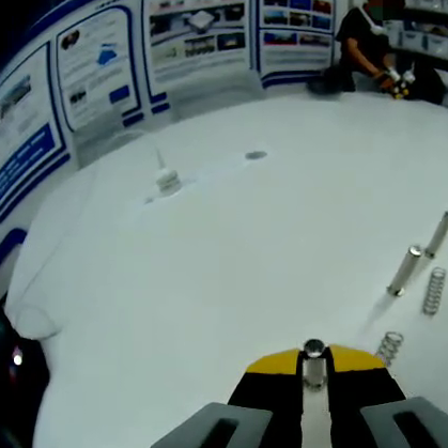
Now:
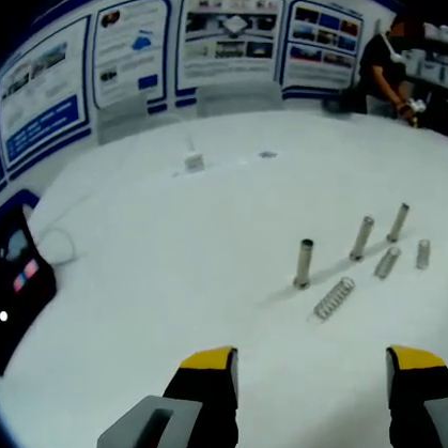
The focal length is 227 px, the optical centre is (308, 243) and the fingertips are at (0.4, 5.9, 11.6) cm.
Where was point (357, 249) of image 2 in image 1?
[398, 282]
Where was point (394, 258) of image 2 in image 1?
[440, 281]
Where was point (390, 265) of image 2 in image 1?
[439, 293]
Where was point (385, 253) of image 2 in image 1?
[429, 278]
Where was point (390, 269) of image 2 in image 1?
[439, 299]
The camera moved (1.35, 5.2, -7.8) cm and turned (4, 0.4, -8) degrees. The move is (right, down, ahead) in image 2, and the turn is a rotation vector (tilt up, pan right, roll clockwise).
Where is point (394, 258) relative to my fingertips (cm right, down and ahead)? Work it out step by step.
In image 1: (440, 281)
Lens distortion: too large to triangulate
Estimated depth ~ 27.2 cm
Right of the camera ~ 10.8 cm
Down from the camera ~ 1.8 cm
From the fingertips = (right, down, depth) - fingertips = (10.8, 1.8, 27.2) - (0.4, 5.9, 11.6) = (10.4, -4.1, 15.6) cm
Is that point where the fingertips would close? no
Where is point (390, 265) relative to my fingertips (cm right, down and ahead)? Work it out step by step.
In image 1: (439, 293)
Lens distortion: too large to triangulate
Estimated depth ~ 26.3 cm
Right of the camera ~ 10.0 cm
Down from the camera ~ 2.7 cm
From the fingertips = (right, down, depth) - fingertips = (10.0, 2.7, 26.3) - (0.4, 5.9, 11.6) = (9.6, -3.2, 14.7) cm
Is that point where the fingertips would close? no
